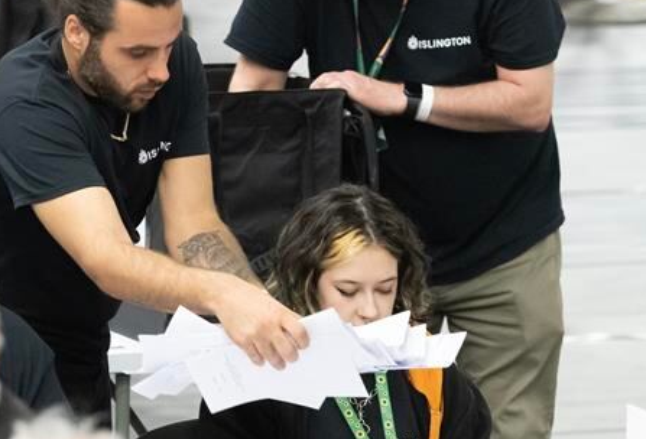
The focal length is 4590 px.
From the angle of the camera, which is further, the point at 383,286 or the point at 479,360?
the point at 479,360

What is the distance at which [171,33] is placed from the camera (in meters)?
7.61

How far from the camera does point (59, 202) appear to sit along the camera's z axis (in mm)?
7642

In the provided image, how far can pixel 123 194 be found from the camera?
323 inches

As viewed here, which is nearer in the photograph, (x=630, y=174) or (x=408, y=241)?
(x=408, y=241)

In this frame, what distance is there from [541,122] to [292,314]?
208cm

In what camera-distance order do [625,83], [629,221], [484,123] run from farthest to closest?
[625,83]
[629,221]
[484,123]

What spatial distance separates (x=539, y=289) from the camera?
955 cm

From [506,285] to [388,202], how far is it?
110 centimetres

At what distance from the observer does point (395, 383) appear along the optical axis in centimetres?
816

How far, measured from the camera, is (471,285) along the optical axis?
31.2ft

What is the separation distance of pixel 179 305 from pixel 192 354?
0.08m

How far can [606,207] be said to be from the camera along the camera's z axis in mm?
16659

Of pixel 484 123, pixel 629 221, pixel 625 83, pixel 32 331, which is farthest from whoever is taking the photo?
pixel 625 83

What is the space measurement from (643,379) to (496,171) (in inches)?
150

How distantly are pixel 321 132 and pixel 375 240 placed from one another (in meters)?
1.18

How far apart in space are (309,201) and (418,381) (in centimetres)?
45

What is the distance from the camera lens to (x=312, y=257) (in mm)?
8157

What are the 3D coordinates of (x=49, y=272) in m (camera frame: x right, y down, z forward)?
(-0.49, 0.09, 8.17)

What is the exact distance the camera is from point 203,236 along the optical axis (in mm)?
8326

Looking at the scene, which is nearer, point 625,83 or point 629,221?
point 629,221

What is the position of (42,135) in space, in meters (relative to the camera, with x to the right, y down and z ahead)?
(-0.47, -0.14, 7.72)

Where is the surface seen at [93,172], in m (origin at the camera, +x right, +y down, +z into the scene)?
(-0.39, -0.08, 7.71)
